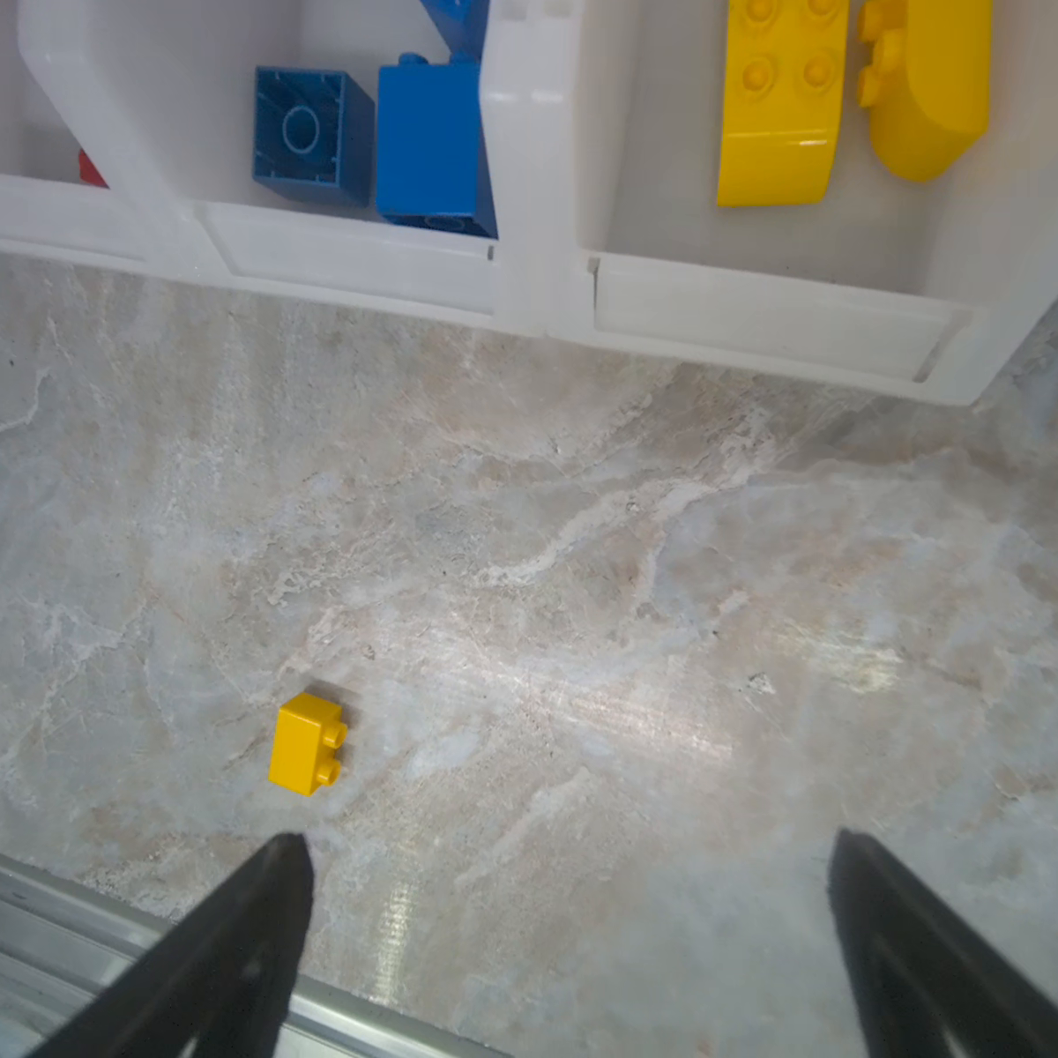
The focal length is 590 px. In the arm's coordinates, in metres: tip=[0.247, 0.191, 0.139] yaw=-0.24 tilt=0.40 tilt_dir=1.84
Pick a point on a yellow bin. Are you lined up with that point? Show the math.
Yellow bin: at (777, 307)
Spot straight below the gripper: (638, 633)
Gap right in the image ≈ 0.038 m
Gap up in the image ≈ 0.097 m
Image right, in the arm's axes = (cos(yaw), sin(yaw)) = (cos(-0.24), sin(-0.24)) = (0.971, -0.238)
Image up, in the arm's axes = (-sin(yaw), cos(yaw)) = (0.238, 0.971)
Move = gap right × image right + gap up × image up = 0.038 × (0.971, -0.238) + 0.097 × (0.238, 0.971) = (0.060, 0.085) m
New position = tip + move = (0.247, 0.191) + (0.060, 0.085) = (0.307, 0.276) m
Length of the move = √(0.060² + 0.085²) = 0.104 m
Lined up (within 0.02 m)? 0.104 ≥ 0.02, so no
